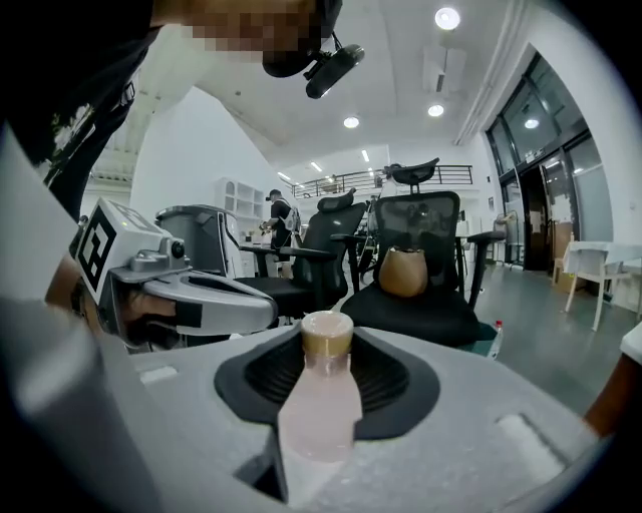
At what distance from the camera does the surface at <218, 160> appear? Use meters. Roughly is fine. 2.1
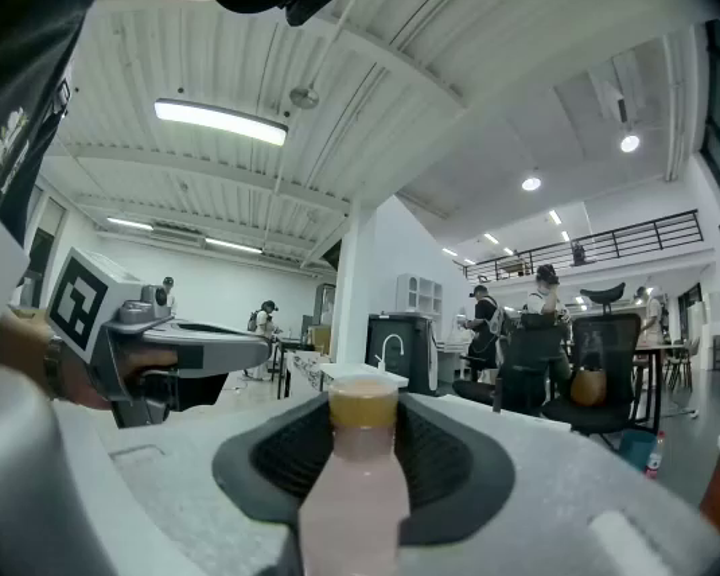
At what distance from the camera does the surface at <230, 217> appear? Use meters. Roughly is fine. 3.3
